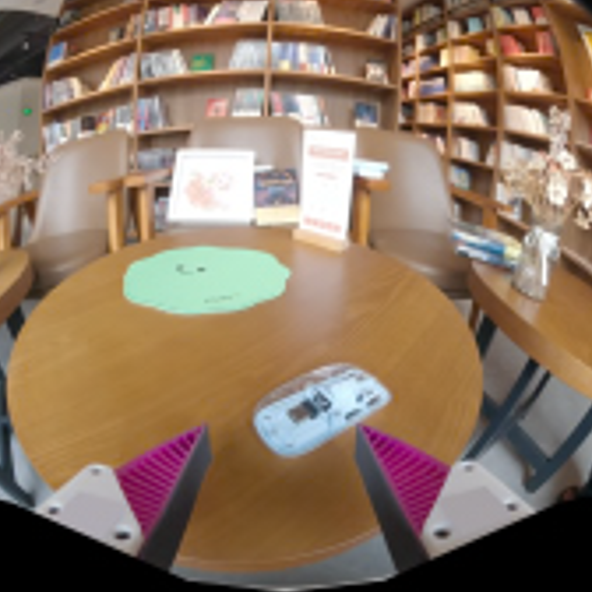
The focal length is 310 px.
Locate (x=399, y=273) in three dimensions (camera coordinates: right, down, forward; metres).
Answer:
(0.174, -0.040, 0.496)

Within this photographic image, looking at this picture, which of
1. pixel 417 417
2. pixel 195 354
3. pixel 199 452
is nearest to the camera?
pixel 199 452

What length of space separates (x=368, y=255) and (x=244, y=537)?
19.62 inches

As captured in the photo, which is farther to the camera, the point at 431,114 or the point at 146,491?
the point at 431,114

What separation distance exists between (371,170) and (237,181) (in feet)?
1.55

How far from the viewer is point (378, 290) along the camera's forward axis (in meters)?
0.43

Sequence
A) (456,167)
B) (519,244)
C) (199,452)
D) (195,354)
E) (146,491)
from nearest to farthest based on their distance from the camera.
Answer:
(146,491) → (199,452) → (195,354) → (519,244) → (456,167)

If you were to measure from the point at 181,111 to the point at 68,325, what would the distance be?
216.8cm

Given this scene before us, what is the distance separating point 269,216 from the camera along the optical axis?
1028 mm

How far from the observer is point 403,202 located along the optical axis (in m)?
1.16

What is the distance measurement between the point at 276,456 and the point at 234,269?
313 millimetres

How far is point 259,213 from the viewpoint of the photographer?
1.03 m

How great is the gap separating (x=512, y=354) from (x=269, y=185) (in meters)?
1.28

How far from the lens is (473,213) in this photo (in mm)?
2594

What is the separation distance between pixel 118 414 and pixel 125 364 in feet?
0.21

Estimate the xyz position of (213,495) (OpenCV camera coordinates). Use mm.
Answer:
(-53, 129, 165)

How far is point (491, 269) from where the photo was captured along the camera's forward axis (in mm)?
574

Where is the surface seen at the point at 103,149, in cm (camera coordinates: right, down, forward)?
(-78.8, -62.4, 98.8)

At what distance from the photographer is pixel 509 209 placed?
3.308 feet

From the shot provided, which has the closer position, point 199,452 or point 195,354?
point 199,452

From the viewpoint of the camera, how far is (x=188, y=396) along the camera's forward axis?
24.0cm

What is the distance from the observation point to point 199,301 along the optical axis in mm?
371

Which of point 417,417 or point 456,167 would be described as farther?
point 456,167
